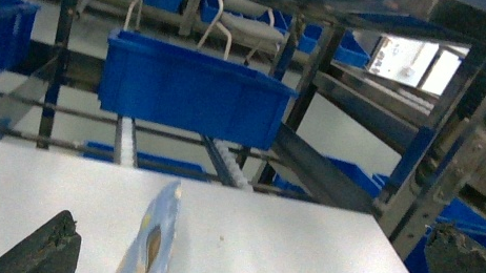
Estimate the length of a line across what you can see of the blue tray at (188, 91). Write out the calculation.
Actual size ≈ 44.7 cm
Edges: (105, 67), (280, 118)
Apparent size = √((280 - 105)² + (118 - 67)²) = 182 px
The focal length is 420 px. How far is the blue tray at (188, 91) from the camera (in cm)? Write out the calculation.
Distance = focal length × actual size / apparent size = 420 × 44.7 / 182 = 103.2 cm
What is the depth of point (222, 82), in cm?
101.2
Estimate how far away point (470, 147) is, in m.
0.68
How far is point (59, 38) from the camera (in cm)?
119.3
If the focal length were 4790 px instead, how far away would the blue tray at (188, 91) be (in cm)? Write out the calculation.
Distance = focal length × actual size / apparent size = 4790 × 44.7 / 182 = 1176.4 cm
